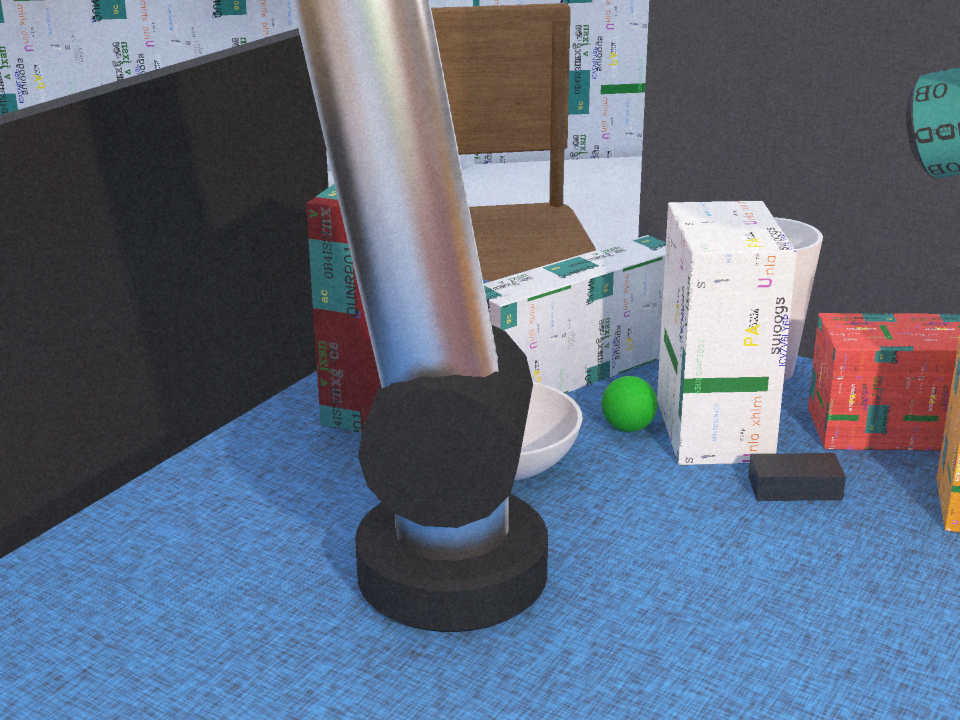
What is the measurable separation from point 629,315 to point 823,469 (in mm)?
215

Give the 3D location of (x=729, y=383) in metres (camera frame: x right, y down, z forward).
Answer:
(0.166, 0.016, 0.912)

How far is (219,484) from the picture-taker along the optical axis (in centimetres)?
92.0

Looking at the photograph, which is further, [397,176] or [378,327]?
[378,327]

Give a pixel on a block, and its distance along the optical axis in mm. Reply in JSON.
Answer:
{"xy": [796, 477], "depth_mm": 889}

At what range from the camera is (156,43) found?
4.133 m

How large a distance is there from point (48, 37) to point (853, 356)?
3641 millimetres

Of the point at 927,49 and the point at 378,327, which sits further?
the point at 927,49

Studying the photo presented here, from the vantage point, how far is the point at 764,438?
3.057ft

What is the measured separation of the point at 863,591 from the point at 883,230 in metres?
0.673

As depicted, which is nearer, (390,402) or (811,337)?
(390,402)

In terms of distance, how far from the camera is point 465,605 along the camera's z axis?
0.762 m

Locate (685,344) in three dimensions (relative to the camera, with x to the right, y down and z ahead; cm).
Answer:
(13.5, -1.0, 90.2)

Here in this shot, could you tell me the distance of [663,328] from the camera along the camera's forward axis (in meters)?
0.989

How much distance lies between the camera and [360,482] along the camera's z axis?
0.922 meters

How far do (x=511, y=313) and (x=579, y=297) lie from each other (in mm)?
64

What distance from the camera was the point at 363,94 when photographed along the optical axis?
2.177 ft

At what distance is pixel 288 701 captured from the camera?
72.1 centimetres
